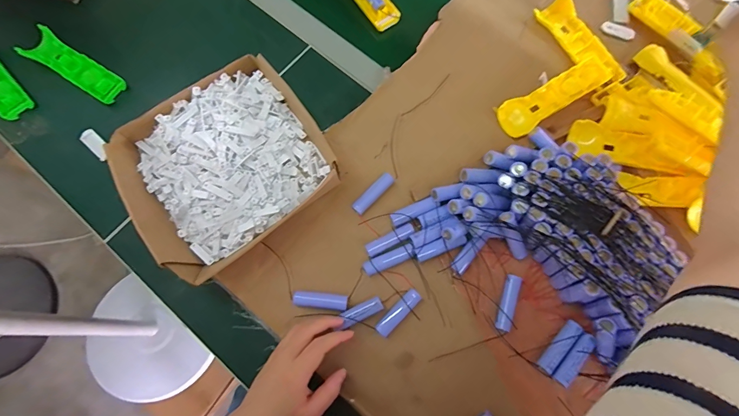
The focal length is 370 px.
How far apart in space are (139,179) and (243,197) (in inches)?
5.19

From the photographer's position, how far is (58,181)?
540mm

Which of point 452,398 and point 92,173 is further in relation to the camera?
point 92,173

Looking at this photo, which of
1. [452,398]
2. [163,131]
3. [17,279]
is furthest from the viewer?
[17,279]

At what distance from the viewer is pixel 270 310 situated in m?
0.478

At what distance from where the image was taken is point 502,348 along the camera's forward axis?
431 mm

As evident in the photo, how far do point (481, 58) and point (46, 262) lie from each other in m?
1.437

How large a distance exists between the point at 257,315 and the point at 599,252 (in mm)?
409

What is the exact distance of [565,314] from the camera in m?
0.441

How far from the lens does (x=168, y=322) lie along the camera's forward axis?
1064 mm

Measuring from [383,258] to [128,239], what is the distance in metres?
0.344

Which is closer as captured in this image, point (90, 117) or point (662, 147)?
point (662, 147)

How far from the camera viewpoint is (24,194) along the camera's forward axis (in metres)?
1.216

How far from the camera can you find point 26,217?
1.247m

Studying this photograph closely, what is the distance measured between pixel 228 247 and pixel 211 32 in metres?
0.436

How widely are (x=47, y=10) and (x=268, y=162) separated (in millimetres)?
438

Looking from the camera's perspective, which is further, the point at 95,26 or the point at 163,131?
the point at 95,26

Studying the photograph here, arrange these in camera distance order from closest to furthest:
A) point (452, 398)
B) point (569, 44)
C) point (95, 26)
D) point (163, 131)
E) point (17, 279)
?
point (452, 398) → point (163, 131) → point (569, 44) → point (95, 26) → point (17, 279)

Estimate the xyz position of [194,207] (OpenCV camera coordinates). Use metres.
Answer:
(-0.216, 0.000, 0.474)

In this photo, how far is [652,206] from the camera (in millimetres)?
440

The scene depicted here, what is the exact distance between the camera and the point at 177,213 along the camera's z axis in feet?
1.550

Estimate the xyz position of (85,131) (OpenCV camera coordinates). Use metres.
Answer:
(-0.401, -0.108, 0.548)

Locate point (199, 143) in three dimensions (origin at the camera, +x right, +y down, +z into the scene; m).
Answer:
(-0.213, -0.081, 0.479)
